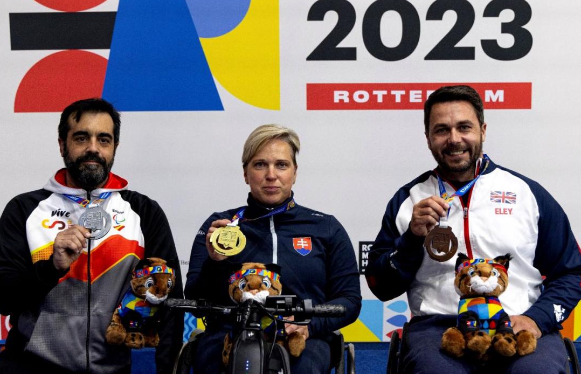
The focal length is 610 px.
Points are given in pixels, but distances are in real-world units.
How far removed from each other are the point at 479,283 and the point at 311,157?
6.08 feet

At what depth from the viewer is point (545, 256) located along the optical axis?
2.46 meters

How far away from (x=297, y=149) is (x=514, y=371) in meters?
1.20

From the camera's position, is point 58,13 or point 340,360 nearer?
point 340,360

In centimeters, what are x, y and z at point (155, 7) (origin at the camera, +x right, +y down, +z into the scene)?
(-83, -110, 376)

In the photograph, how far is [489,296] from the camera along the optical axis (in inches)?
85.3

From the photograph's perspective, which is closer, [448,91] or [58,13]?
[448,91]

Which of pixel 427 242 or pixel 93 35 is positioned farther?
pixel 93 35

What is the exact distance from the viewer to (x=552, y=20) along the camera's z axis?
3747 millimetres

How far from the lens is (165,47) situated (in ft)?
12.4

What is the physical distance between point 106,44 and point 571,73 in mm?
2864

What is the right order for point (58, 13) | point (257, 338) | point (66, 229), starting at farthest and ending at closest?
1. point (58, 13)
2. point (66, 229)
3. point (257, 338)

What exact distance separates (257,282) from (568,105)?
260cm

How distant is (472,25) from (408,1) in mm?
416

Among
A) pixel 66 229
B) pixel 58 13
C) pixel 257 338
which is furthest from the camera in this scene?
pixel 58 13

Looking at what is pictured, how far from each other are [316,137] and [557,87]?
1502mm

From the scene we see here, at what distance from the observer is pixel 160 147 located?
3.82 metres

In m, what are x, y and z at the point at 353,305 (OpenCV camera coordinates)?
(0.24, 0.46, 2.36)

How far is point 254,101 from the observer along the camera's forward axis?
380cm

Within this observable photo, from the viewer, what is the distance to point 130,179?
3.87m

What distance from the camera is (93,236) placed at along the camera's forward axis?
87.7 inches

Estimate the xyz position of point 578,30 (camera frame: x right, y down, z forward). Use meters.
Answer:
(1.75, -0.95, 3.75)

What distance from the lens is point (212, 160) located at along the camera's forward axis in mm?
3828
